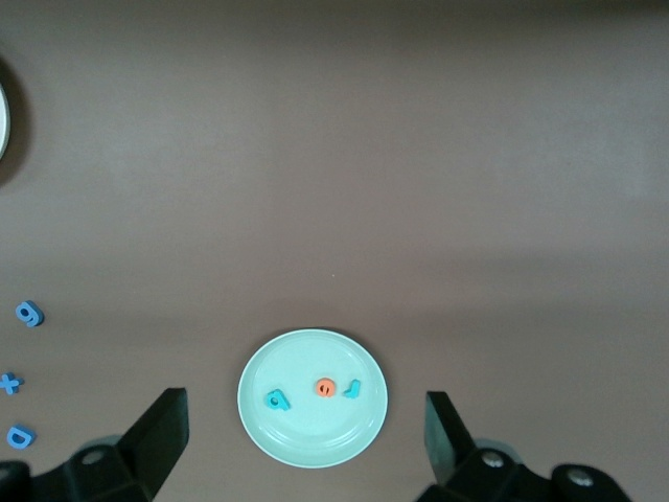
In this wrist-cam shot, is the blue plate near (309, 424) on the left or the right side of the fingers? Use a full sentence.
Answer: Measured against the claw, the blue plate near (309, 424) lies left.
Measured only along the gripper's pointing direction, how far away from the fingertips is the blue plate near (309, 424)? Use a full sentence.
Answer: The fingertips would draw level with the blue plate near (309, 424) after a forward move of 37.4 centimeters.
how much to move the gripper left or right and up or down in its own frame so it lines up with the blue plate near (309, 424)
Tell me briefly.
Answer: Go 2.4 centimeters left and 22.4 centimeters down.
